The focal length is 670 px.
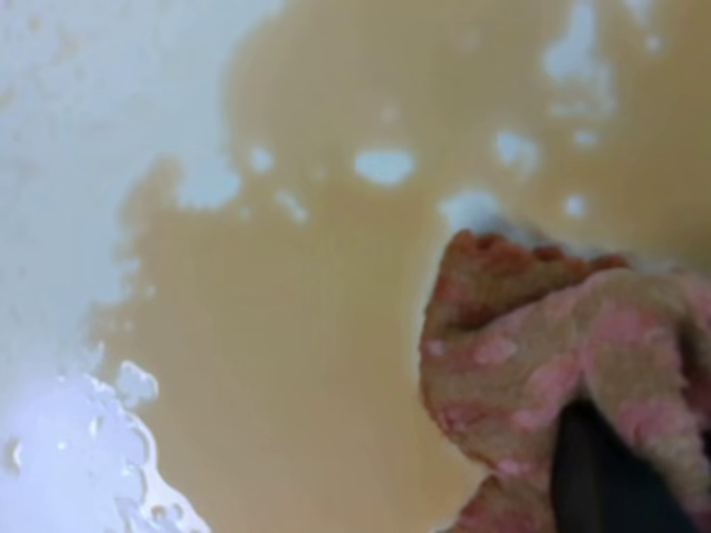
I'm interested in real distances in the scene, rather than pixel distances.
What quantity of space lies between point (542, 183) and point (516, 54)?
0.077 ft

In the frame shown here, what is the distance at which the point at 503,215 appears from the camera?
0.128 metres

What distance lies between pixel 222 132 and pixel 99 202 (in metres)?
0.030

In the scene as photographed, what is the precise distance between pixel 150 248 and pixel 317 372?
43mm

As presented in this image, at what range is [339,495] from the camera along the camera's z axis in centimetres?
13.7

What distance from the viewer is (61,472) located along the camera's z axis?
5.81 inches

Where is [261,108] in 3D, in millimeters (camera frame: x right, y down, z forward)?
(-16, -34, 130)

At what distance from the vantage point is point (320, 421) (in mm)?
136

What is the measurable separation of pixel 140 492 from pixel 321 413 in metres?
0.043

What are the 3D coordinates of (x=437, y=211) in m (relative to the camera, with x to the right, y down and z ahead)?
(0.018, -0.014, 0.130)

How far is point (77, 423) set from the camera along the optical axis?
14.6 centimetres

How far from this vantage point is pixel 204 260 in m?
0.138

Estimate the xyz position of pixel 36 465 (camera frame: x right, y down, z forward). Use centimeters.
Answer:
(-6.7, 3.9, 14.9)

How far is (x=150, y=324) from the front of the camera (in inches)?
5.51

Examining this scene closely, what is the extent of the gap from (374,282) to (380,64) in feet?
0.135

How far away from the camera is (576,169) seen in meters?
0.125

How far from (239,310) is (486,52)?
2.68 inches

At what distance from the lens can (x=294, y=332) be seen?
0.446 ft
